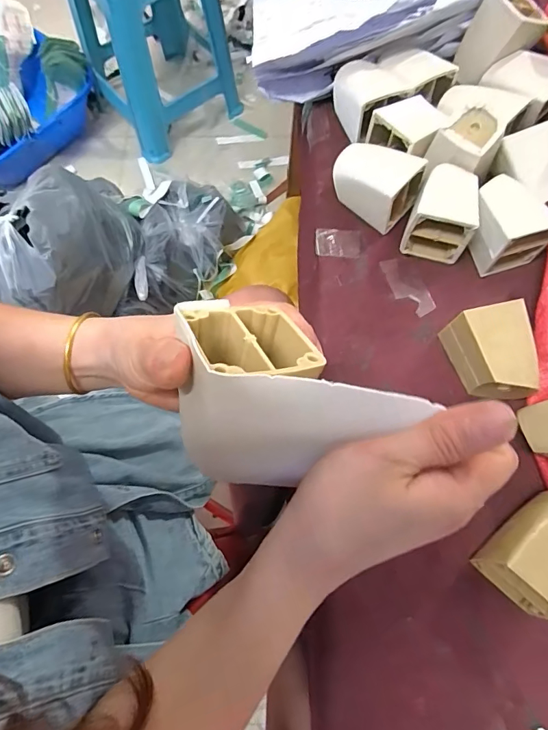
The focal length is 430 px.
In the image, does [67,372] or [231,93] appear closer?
[67,372]

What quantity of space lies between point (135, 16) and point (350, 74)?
91.6 cm

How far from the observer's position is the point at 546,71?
454mm

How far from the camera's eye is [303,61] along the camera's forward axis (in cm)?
48.0

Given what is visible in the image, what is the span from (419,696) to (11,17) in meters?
1.865

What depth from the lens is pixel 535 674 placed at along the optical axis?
12.63 inches

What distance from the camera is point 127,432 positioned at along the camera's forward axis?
43.2 cm

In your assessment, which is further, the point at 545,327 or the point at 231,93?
the point at 231,93

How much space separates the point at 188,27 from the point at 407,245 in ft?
4.855

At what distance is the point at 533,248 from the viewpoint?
42.0 centimetres

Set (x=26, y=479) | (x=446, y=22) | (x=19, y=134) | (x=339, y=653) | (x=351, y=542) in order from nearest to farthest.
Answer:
(x=351, y=542) < (x=26, y=479) < (x=339, y=653) < (x=446, y=22) < (x=19, y=134)

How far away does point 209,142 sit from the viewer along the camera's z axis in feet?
4.597

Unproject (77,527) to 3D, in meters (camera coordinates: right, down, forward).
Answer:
(-0.124, 0.103, 0.263)

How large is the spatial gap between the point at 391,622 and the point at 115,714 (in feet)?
0.697

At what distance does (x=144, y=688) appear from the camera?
213 millimetres

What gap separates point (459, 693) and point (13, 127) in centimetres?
148.6

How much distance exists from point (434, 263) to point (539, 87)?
0.206 m

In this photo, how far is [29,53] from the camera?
4.198 ft

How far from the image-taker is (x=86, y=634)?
0.792 feet

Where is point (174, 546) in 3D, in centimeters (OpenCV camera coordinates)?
(-10.4, 18.9, 43.7)

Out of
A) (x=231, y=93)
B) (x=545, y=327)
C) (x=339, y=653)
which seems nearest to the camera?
(x=339, y=653)

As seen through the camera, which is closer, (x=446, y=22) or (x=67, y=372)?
(x=67, y=372)

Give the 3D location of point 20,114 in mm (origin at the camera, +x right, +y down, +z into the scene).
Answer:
(-683, -673, 1129)
